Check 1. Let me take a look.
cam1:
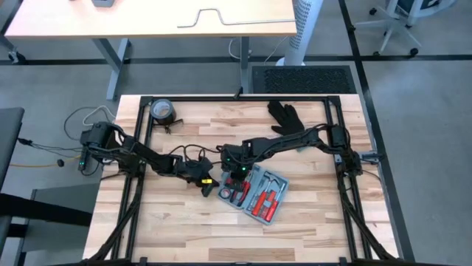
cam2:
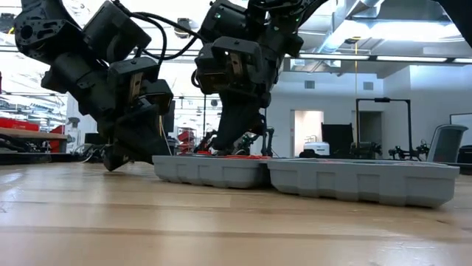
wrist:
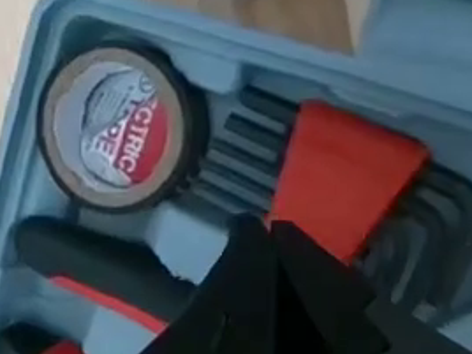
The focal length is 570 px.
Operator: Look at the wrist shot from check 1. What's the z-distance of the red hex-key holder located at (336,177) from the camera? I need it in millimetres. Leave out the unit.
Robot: 121
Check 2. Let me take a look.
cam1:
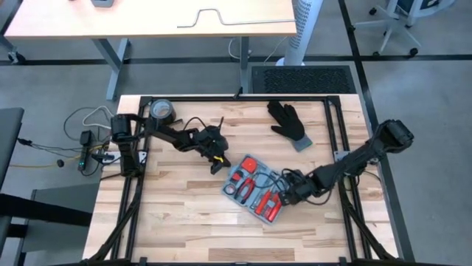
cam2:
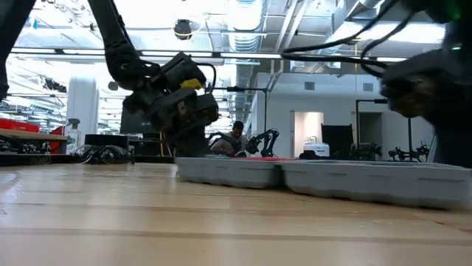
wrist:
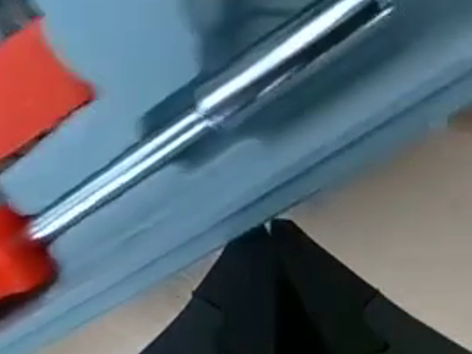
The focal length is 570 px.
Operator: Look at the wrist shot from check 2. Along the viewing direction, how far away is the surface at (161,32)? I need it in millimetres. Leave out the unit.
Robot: 100
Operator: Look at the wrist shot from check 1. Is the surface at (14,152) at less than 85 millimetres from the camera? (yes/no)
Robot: No.
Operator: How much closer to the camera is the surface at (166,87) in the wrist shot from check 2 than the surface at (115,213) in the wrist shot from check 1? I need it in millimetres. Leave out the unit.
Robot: 37
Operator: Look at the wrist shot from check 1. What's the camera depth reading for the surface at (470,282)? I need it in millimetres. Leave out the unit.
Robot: 123
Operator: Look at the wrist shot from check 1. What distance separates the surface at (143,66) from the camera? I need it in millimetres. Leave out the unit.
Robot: 133
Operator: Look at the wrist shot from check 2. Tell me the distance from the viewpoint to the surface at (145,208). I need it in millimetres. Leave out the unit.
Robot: 113
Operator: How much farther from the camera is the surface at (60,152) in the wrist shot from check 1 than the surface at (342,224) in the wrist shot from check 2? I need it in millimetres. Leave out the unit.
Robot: 23
